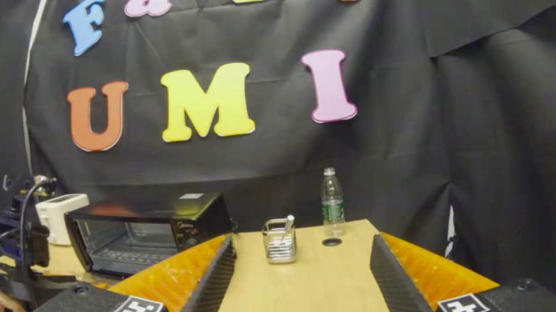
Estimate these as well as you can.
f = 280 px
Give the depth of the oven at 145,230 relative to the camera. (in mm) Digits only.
710
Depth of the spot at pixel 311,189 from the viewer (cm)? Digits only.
101.3
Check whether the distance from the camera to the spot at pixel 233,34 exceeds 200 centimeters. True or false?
False
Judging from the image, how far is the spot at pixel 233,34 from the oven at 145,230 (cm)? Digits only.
88.5
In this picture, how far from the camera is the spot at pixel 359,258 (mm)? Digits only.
616
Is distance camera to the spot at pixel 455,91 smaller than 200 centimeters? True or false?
True
